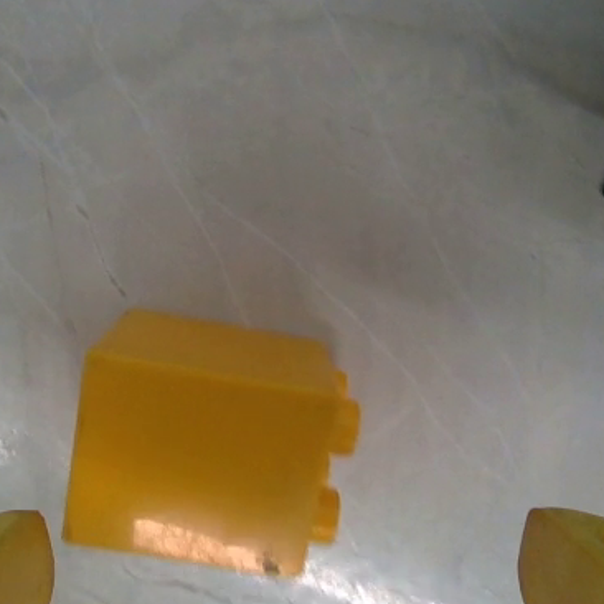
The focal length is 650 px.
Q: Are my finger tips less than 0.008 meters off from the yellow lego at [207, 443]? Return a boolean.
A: false
